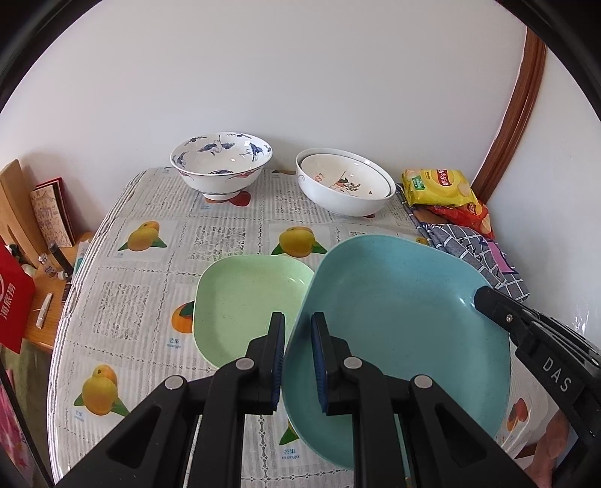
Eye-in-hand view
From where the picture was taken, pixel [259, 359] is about 8.1 cm away.
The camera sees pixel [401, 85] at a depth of 36.5 cm.
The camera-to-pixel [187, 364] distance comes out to 21.3 cm.
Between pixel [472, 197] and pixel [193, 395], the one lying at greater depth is pixel [472, 197].
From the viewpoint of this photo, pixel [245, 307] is 26.2 cm away.
